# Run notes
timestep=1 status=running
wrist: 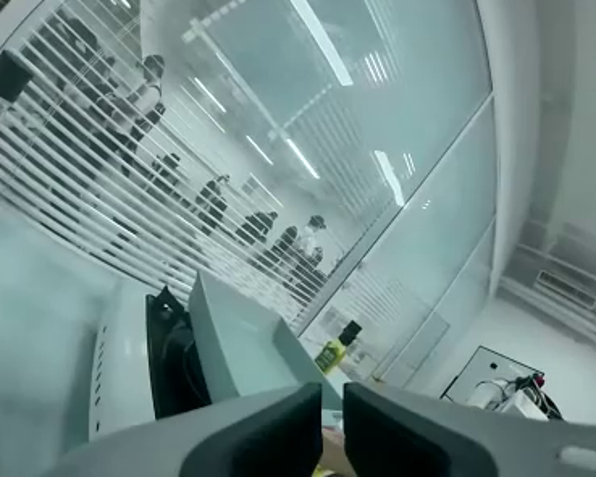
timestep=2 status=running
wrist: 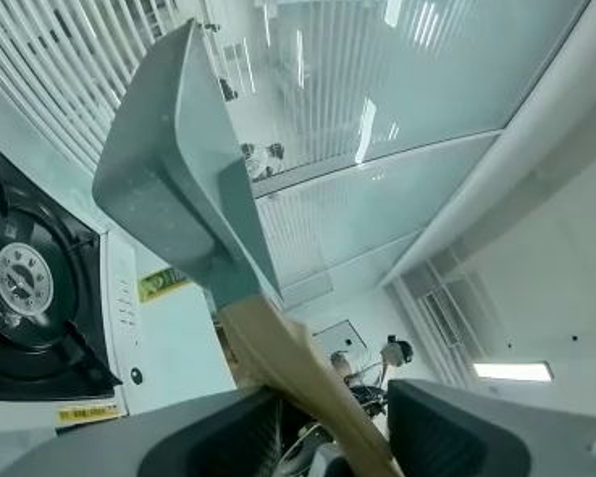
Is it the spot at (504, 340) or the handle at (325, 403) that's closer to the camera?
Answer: the handle at (325, 403)
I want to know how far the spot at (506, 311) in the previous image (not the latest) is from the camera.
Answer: 2.64 meters
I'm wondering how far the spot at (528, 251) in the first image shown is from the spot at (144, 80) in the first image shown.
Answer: 3.80 meters
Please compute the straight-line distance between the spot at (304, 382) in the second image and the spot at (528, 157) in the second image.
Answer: 2.23 meters
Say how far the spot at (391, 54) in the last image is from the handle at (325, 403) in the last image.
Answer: 0.73 meters
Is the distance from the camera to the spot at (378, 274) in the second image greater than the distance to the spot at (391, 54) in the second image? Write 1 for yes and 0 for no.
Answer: 1
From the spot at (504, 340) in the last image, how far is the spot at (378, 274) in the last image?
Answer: 1.96 meters
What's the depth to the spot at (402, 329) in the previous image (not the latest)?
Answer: 1.38 meters
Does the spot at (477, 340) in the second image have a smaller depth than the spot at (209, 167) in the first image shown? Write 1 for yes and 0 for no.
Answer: 0
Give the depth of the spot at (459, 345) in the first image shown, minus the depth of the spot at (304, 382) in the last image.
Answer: 2.70 meters
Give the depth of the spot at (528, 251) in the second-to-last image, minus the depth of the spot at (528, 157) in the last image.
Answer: 0.99 meters
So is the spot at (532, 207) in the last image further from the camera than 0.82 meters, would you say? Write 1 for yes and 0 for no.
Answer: 1
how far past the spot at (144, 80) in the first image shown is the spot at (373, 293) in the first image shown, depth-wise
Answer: 0.61 meters
